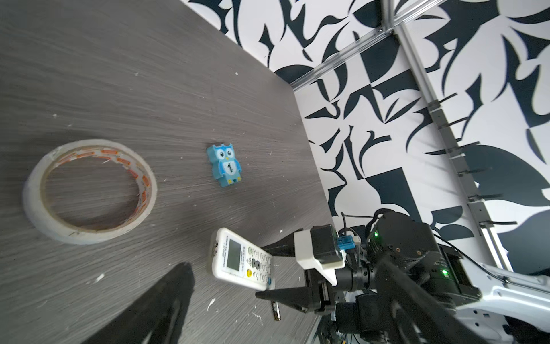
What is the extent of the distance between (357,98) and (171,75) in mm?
684

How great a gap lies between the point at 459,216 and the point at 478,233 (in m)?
0.063

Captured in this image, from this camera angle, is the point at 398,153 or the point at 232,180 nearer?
the point at 232,180

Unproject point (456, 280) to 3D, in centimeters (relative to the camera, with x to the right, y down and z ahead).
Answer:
(23.2, 14.4, 25.5)

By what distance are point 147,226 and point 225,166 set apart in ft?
0.464

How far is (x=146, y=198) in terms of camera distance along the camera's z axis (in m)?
0.216

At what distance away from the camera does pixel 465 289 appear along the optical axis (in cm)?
24.8

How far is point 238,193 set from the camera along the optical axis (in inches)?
14.51

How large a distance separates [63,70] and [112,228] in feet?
0.553

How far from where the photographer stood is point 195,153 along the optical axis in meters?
0.315

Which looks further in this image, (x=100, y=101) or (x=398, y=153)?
(x=398, y=153)

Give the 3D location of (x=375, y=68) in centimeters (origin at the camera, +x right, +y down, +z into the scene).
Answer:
(36.7, -34.9, 75.1)

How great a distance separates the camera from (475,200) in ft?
1.924

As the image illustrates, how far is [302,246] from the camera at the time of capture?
208 millimetres

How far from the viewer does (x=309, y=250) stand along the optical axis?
0.202 metres

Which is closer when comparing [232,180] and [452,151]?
[232,180]

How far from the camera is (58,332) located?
0.154 metres

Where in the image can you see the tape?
(32,199)
